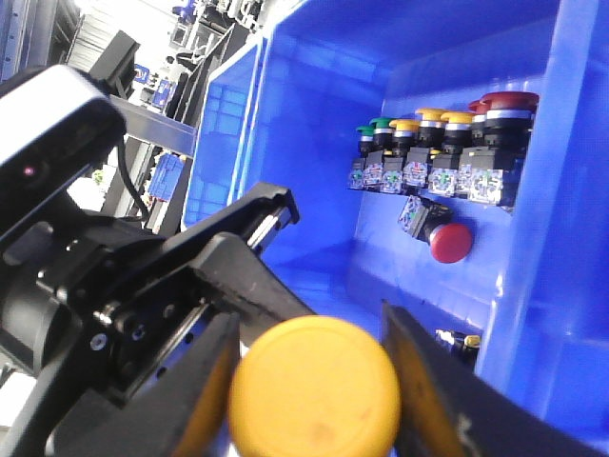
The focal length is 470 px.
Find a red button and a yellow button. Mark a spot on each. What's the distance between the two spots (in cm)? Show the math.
Red button: pixel (451, 243), depth ≈ 40.9 cm
Yellow button: pixel (316, 390), depth ≈ 9.3 cm
Gap in the image plane ≈ 12.8 cm
Depth gap = 40.9 − 9.3 = 31.6 cm
Total distance = √(gap in the image plane² + depth gap²) = √(12.8² + 31.6²) = 34.1 cm
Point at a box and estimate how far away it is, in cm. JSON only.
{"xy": [343, 64], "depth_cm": 56.5}
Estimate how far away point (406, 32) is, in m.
0.471
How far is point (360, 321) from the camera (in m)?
0.524
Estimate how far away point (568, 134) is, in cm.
15.6
